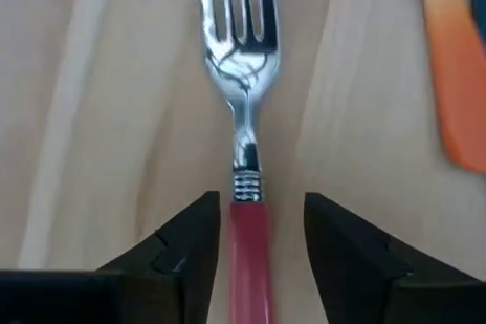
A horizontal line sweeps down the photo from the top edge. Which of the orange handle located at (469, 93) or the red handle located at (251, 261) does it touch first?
The orange handle
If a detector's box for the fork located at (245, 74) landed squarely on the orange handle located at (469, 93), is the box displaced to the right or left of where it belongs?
Right
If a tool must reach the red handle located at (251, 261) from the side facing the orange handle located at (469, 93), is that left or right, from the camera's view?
Right
